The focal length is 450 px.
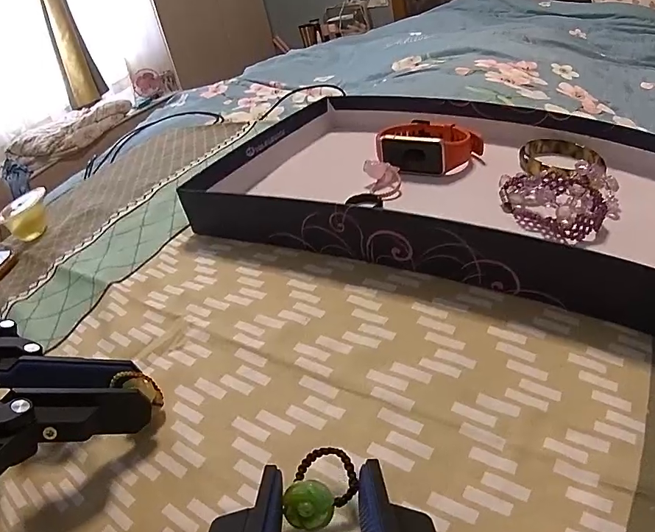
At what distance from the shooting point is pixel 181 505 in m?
0.131

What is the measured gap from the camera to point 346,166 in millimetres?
326

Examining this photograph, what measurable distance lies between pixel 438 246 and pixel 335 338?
2.39 inches

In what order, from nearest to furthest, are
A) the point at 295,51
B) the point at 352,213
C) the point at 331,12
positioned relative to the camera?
the point at 352,213 → the point at 295,51 → the point at 331,12

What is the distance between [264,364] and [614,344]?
14.6 centimetres

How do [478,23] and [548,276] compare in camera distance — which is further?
[478,23]

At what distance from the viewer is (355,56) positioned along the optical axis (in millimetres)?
1189

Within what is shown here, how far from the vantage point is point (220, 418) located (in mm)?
161

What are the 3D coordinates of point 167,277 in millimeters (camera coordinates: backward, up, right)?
(-253, -4, -93)

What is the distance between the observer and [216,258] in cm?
25.8

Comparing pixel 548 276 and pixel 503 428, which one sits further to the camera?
pixel 548 276

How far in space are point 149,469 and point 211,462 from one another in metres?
0.026

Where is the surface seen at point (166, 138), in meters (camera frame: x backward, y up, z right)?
(-0.515, 0.163, -0.191)

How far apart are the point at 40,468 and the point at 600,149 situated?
391 millimetres

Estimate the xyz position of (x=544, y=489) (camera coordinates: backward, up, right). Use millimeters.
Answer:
(-115, -65, 68)

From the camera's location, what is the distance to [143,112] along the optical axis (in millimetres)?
2256

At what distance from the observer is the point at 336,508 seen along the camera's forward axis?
12.3 cm

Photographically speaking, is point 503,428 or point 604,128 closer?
point 503,428

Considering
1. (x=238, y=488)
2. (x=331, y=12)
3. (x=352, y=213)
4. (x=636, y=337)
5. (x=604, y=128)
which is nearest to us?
(x=238, y=488)

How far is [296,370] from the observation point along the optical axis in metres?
0.175

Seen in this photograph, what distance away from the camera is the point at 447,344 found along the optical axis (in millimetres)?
173

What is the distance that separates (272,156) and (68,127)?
2.123 metres

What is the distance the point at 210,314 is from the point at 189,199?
0.291ft
